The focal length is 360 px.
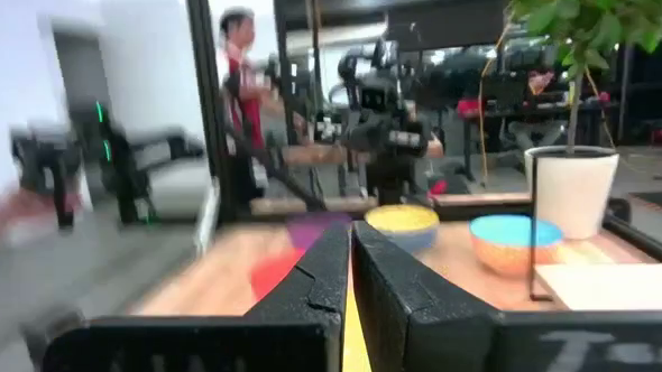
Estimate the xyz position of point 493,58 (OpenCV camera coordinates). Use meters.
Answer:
(1.889, -1.486, 4.260)

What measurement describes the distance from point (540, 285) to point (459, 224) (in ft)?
0.853

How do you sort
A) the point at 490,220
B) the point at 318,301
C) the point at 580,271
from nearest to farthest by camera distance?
the point at 318,301, the point at 580,271, the point at 490,220

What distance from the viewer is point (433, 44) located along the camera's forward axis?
4.037 m

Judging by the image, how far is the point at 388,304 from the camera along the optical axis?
73 mm

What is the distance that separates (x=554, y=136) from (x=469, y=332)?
5.465 meters

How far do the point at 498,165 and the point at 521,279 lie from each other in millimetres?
4706

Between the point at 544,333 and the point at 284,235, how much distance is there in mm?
711

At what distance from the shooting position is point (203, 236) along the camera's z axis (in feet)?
2.365

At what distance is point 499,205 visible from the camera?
76.4 centimetres

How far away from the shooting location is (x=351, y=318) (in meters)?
0.445

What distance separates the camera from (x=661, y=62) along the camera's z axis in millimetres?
4047

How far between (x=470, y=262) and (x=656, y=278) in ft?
0.703

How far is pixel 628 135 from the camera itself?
4384 mm

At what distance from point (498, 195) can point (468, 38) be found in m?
3.764

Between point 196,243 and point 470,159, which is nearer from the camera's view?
point 196,243

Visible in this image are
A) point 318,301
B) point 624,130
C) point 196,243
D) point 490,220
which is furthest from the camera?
point 624,130

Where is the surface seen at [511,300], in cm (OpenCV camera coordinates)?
(22.2, 14.2, 45.6)

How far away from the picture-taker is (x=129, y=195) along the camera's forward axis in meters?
0.828

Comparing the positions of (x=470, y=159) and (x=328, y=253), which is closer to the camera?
(x=328, y=253)

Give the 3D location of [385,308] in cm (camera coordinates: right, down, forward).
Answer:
(1.1, 2.5, 7.4)

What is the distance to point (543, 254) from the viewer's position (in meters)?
0.482

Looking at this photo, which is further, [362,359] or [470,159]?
[470,159]
